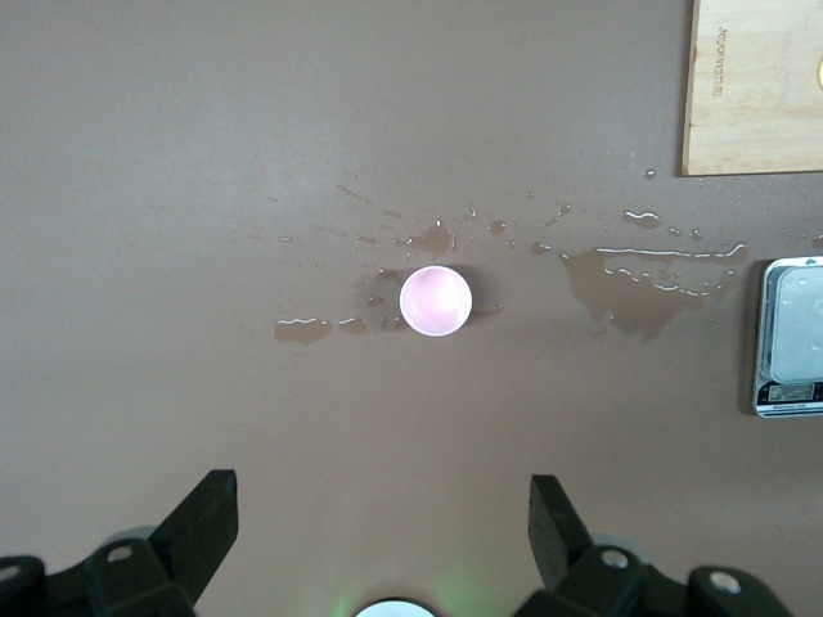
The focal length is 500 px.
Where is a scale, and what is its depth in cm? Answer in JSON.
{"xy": [790, 333], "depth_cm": 58.7}
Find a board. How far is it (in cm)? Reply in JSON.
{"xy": [755, 63], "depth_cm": 54.7}
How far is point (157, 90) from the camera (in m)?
0.57
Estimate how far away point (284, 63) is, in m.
0.56
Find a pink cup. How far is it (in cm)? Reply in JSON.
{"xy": [435, 296], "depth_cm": 56.9}
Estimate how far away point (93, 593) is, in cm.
9.7
